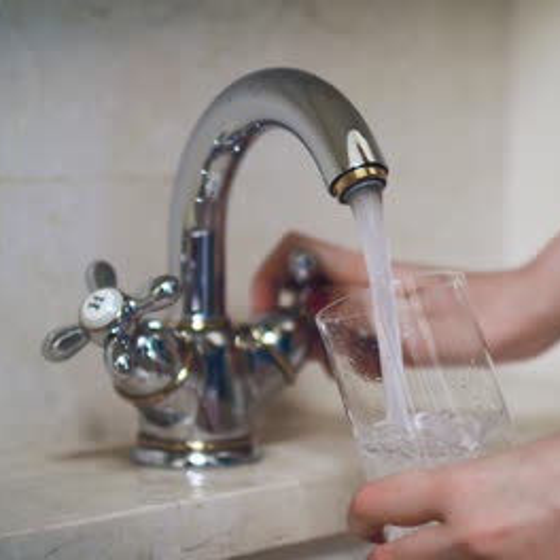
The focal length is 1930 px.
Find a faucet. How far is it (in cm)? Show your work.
Pixel: (204, 344)
Endpoints: (145, 463), (306, 73)
Apparent size = sqrt((306 - 145)**2 + (463 - 73)**2) = 422 px
Actual size ~ 21.0 cm
Depth = focal length * actual size / apparent size = 1930 * 21.0 / 422 = 96.0 cm
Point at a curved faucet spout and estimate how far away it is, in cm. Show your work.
Pixel: (228, 151)
Endpoints: (170, 270), (331, 85)
Apparent size = sqrt((331 - 170)**2 + (270 - 85)**2) = 245 px
Actual size ~ 11.8 cm
Depth = focal length * actual size / apparent size = 1930 * 11.8 / 245 = 93.0 cm
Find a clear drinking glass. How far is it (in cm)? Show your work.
Pixel: (427, 376)
Endpoints: (368, 289), (452, 461)
Apparent size = sqrt((452 - 368)**2 + (461 - 289)**2) = 191 px
Actual size ~ 8.8 cm
Depth = focal length * actual size / apparent size = 1930 * 8.8 / 191 = 88.9 cm
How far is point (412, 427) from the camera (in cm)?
86.9
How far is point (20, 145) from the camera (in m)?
0.978
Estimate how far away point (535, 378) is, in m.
1.246
